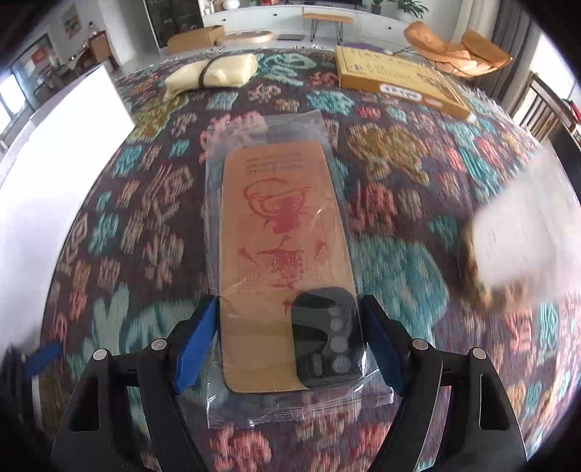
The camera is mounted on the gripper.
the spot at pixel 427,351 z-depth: 0.063 meters
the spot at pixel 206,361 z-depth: 0.104 meters
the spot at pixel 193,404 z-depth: 0.094 meters
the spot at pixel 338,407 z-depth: 0.093 meters
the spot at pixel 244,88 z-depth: 0.210 meters
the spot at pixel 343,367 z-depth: 0.092 meters
